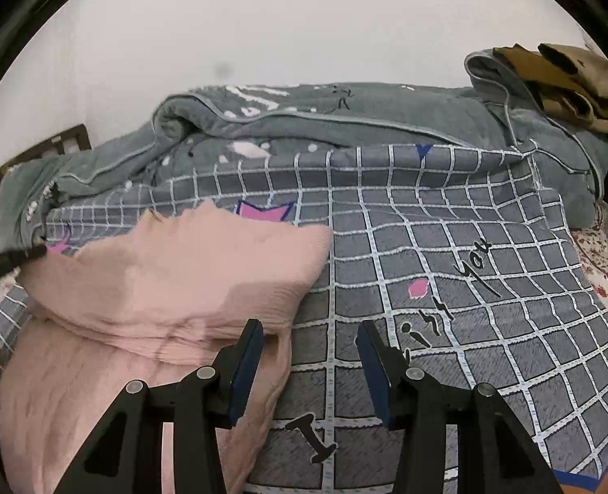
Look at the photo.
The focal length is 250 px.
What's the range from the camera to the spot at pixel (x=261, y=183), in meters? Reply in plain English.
The range from the camera to the spot at pixel (x=261, y=183) is 0.35 meters.

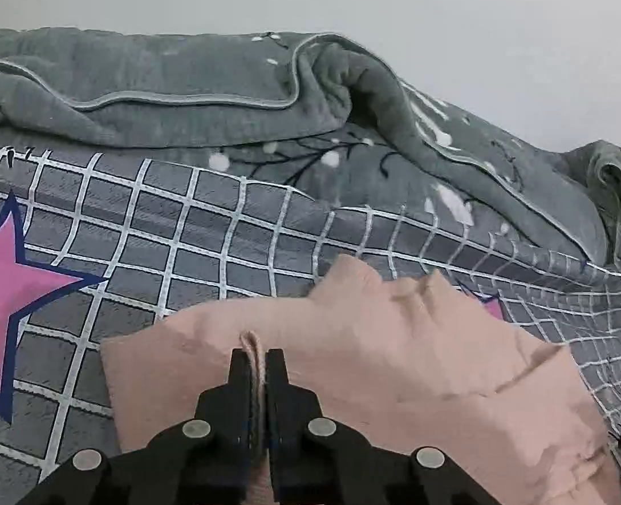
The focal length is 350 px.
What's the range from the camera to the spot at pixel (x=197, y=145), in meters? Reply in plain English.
The range from the camera to the spot at pixel (x=197, y=145) is 0.30 meters.

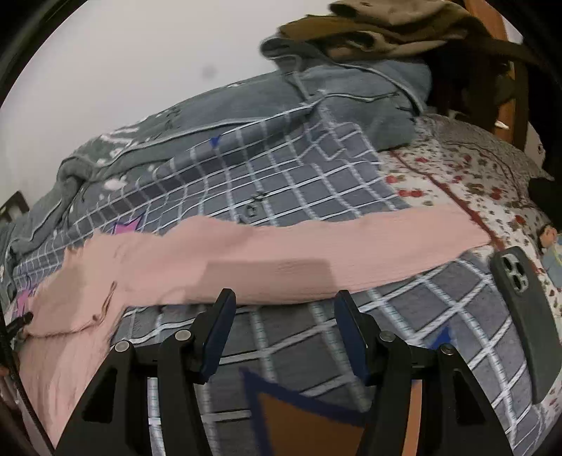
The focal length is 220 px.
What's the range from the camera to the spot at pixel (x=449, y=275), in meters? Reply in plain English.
The range from the camera to the spot at pixel (x=449, y=275) is 0.13 meters.

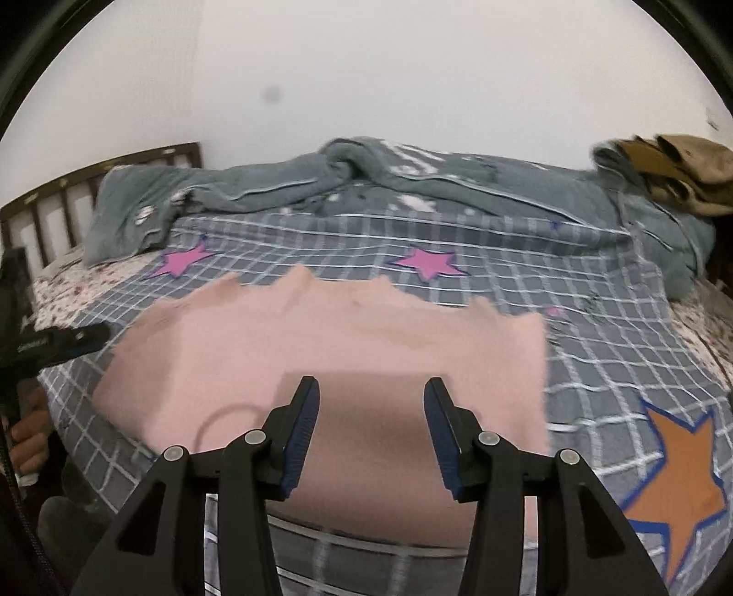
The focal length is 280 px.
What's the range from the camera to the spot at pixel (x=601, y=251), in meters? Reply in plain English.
The range from the camera to the spot at pixel (x=601, y=251) is 0.39 meters.

